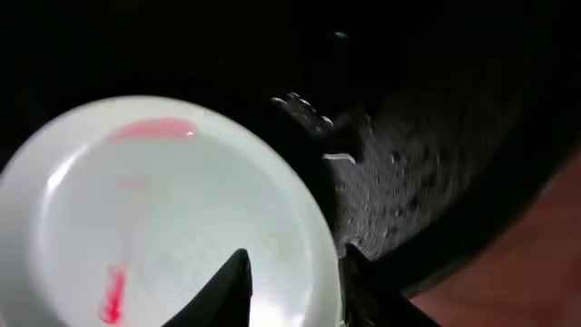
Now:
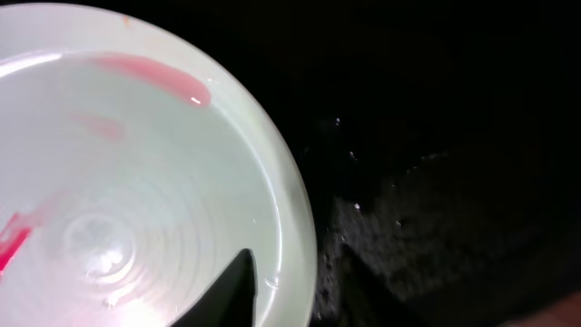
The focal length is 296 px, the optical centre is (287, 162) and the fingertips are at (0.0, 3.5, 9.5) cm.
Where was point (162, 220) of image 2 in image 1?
[204, 234]
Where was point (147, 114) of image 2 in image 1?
[157, 161]
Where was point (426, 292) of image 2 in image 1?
[441, 211]
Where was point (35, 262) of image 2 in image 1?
[139, 294]
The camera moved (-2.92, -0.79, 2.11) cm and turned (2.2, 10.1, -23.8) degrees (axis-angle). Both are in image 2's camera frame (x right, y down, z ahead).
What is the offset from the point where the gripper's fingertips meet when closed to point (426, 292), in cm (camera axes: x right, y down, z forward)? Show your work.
Match in image 1: (441, 211)
Lens distortion: small
Without the rotation = (441, 211) rotated by (-2.2, -10.1, 23.8) degrees = (350, 264)
Parallax in x = 350 - 426 = -76 px
Pixels from centre = 350 - 287 = 63 px
Depth = (focal length · move right - pixels from centre · move ahead) / parallax = (296 · (-2.92) - 63 · 2.11) / (-76) = (-864.32 - 132.93) / (-76) = -997.25 / (-76) = 13.1 cm
Right of the camera ≈ 6.2 cm
Down from the camera ≈ 5.9 cm
Offset = (right, down, depth) - fingertips = (6.2, 5.9, 13.1) - (0.0, 3.5, 9.5) = (6.2, 2.4, 3.6) cm
Between the fingers? no
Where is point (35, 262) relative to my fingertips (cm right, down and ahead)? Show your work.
Match in image 1: (139, 294)
Lens distortion: small
Without the rotation = (139, 294) rotated by (-2.2, -10.1, 23.8) degrees = (13, 232)
Parallax in y = 232 - 262 = -30 px
Pixels from centre = 232 - 162 = 70 px
Depth = (focal length · move down - pixels from centre · move ahead) / parallax = (296 · (-0.79) - 70 · 2.11) / (-30) = (-233.84 - 147.7) / (-30) = -381.54 / (-30) = 12.7 cm
Right of the camera ≈ -11.0 cm
Down from the camera ≈ 4.4 cm
Offset = (right, down, depth) - fingertips = (-11.0, 4.4, 12.7) - (0.0, 3.5, 9.5) = (-11.0, 0.9, 3.2) cm
Between the fingers? no
